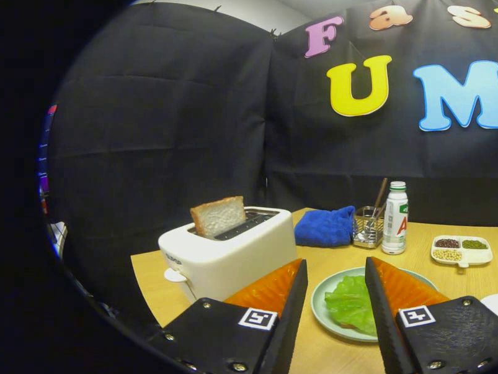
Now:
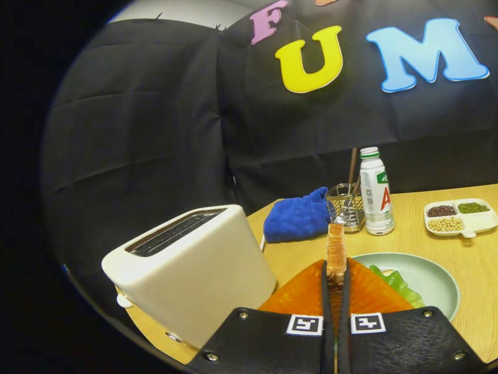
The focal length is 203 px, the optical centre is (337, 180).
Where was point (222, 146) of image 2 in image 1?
[261, 149]
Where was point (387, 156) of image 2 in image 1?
[411, 189]
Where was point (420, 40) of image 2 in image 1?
[461, 82]
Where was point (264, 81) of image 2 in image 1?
[312, 96]
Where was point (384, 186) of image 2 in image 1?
[404, 215]
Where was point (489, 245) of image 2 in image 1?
[477, 276]
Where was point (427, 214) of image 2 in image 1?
[435, 243]
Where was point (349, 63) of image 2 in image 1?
[393, 95]
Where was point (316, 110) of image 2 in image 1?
[357, 134]
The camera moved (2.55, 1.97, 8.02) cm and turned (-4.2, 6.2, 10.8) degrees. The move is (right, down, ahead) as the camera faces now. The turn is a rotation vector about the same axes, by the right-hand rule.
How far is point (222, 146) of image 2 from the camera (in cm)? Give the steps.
Same point in image 1: (261, 149)
Lens distortion: too large to triangulate
Estimated depth ≈ 93.4 cm
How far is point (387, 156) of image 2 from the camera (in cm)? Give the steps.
Same point in image 1: (411, 189)
Lens distortion: small
With the camera's turn undone = (411, 189) rotated by (4.2, -6.2, -10.8) degrees = (386, 163)
Shift in y = 163 − 156 = 7 px, too small to triangulate
Estimated depth ≈ 61.1 cm
